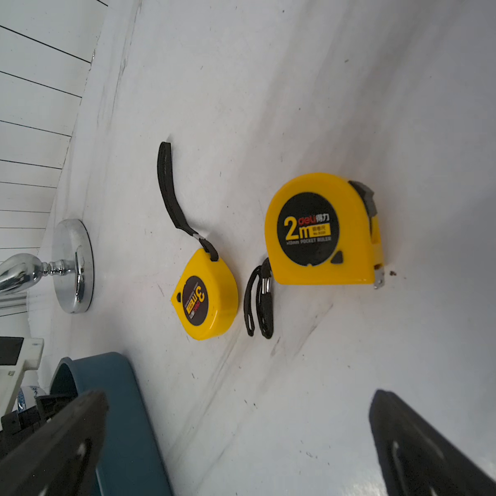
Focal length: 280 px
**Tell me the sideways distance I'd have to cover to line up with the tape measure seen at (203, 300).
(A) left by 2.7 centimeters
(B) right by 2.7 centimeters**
(A) left by 2.7 centimeters

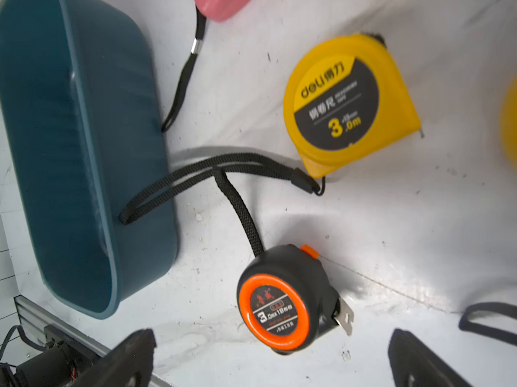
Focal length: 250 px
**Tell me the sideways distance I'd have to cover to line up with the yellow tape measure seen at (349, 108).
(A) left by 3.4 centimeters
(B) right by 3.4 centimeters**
(B) right by 3.4 centimeters

